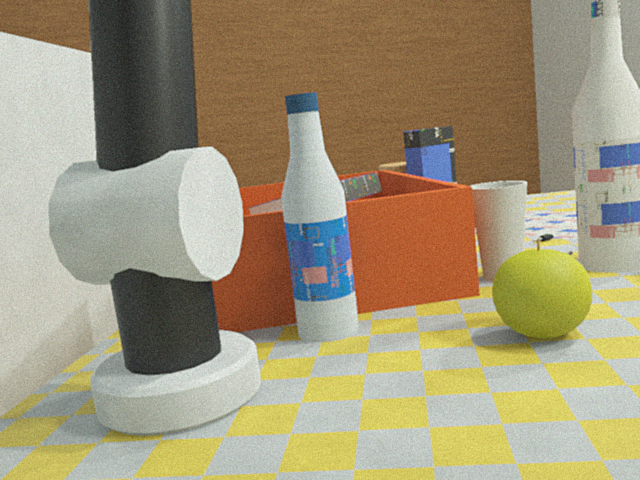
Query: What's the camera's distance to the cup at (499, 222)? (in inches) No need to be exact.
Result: 27
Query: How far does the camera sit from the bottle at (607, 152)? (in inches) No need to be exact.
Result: 26
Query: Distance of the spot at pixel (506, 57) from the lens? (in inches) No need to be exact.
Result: 154
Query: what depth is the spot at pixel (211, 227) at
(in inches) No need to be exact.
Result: 17
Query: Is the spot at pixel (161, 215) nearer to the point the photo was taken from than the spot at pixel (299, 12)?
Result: Yes.
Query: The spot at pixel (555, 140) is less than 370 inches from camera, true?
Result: Yes.
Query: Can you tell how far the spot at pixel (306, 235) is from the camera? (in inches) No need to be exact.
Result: 22
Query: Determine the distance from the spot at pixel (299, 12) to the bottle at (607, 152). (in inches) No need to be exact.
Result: 114
